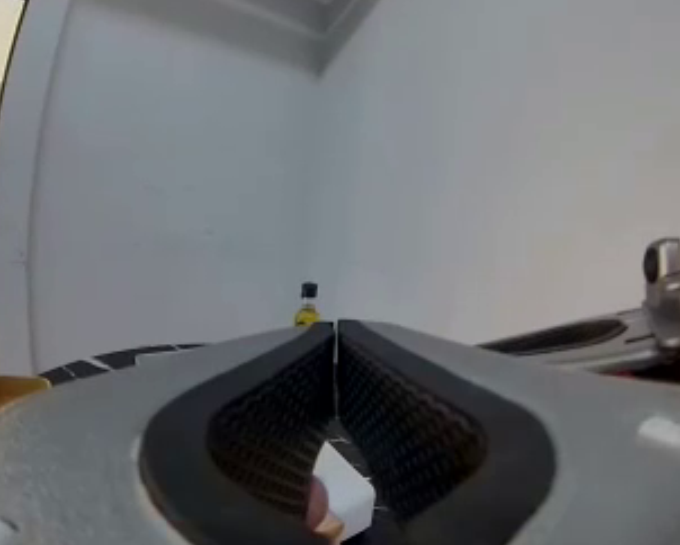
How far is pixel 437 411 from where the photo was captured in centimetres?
7.6

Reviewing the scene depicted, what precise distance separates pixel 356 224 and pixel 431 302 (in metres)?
0.366

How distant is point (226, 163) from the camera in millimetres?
1072

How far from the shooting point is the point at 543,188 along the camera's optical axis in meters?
0.715

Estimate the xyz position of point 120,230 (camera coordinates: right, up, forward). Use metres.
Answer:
(-0.644, 0.088, 0.911)

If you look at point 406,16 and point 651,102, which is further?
point 406,16

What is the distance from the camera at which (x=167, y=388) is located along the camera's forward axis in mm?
76

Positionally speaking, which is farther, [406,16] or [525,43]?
[406,16]

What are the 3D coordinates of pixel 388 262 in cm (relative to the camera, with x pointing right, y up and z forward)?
(15.1, 2.9, 108.0)

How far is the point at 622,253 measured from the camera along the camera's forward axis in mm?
618

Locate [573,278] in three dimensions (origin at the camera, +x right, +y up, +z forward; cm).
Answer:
(52.2, -4.2, 70.3)

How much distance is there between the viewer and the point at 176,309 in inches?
42.91

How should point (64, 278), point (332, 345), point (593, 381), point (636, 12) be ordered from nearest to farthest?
point (593, 381)
point (332, 345)
point (636, 12)
point (64, 278)

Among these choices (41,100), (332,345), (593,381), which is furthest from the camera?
(41,100)

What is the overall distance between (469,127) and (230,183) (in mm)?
788

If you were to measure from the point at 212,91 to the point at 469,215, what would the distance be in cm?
89.4

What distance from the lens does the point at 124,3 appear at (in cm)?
69.1

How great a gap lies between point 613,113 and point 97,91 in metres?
1.330

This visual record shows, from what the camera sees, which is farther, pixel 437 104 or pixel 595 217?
pixel 437 104

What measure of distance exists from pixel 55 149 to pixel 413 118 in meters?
1.047

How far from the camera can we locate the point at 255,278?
4.143ft

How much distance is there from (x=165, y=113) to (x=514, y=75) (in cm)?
102.0

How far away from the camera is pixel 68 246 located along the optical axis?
827mm
